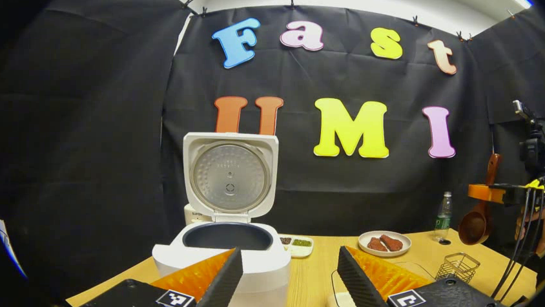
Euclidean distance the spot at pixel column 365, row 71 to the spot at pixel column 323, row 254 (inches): 34
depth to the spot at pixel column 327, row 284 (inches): 15
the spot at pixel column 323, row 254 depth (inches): 22
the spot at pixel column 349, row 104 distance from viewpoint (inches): 32
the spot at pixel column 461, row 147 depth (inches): 25
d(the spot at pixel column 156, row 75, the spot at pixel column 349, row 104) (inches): 35
